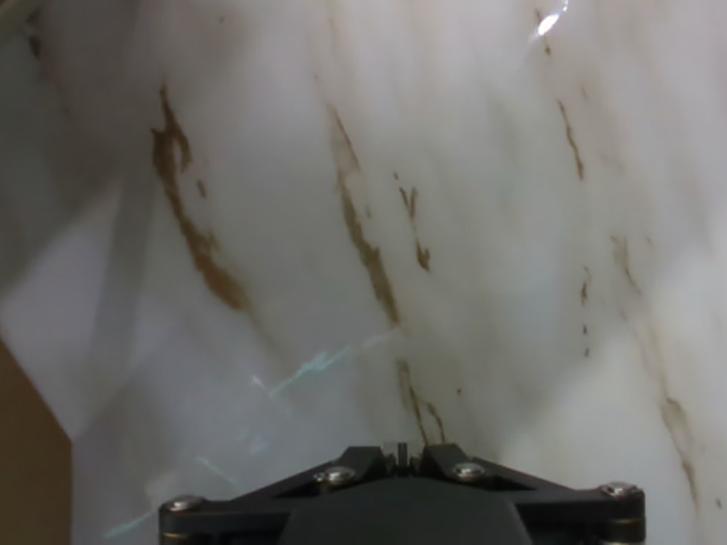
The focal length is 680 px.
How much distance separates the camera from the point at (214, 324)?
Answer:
Depth: 323 millimeters.
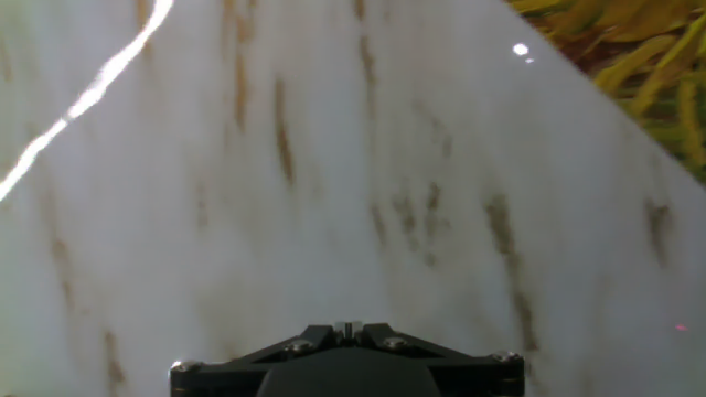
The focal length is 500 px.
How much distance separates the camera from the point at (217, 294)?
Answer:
Depth: 323 millimeters.
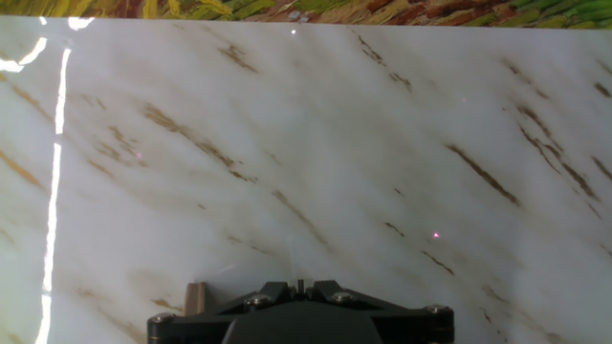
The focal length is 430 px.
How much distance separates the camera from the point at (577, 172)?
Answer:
Depth: 421 millimeters.
